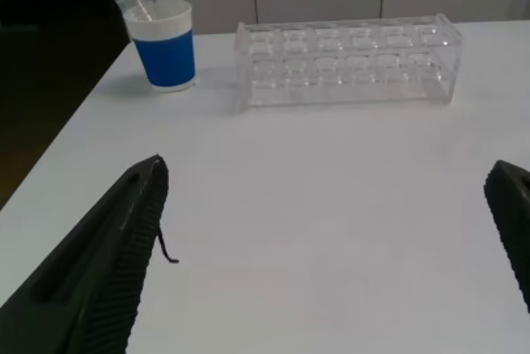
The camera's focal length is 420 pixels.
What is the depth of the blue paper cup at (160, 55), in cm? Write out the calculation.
Actual span ≈ 10.5 cm
Endpoints: (156, 2), (163, 91)
Apparent span = √((163 - 156)² + (91 - 2)²) = 89 px
Depth = focal length × actual span / apparent span = 420 × 10.5 / 89 = 49.6 cm
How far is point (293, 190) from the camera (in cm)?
37.4
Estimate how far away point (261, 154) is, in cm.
41.7
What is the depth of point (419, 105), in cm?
47.3
